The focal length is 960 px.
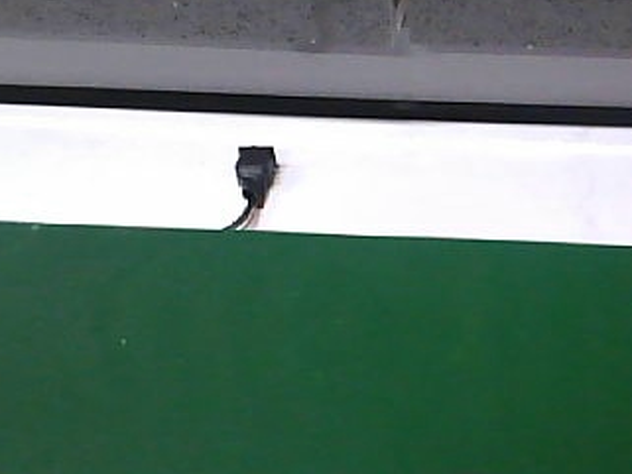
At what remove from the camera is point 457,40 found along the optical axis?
537 mm

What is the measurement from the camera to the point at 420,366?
366 millimetres

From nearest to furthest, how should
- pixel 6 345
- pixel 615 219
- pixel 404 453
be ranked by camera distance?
pixel 404 453 < pixel 6 345 < pixel 615 219

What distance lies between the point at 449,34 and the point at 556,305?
21.3cm

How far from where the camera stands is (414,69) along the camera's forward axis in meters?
0.573

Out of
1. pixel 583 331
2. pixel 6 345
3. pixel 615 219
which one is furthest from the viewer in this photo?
pixel 615 219

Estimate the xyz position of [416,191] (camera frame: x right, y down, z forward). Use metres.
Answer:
(0.057, -0.026, 0.545)

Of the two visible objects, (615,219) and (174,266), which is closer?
(174,266)

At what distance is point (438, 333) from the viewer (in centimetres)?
37.7

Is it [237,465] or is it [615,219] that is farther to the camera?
[615,219]

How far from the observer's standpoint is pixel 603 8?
19.71 inches

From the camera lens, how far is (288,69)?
0.596 meters

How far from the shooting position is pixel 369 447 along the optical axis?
0.344 m

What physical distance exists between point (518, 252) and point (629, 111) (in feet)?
0.667

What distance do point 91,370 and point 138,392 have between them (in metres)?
0.024

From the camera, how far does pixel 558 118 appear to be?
0.572m

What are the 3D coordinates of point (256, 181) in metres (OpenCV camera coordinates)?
(-0.033, -0.031, 0.555)

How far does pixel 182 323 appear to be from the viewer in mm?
403

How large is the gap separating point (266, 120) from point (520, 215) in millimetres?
180

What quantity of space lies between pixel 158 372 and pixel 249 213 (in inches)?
6.86

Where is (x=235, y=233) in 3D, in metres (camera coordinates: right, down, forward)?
(-0.035, -0.001, 0.437)

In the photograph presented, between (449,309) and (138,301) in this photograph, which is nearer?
(449,309)

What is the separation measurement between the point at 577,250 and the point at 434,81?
21.1 cm
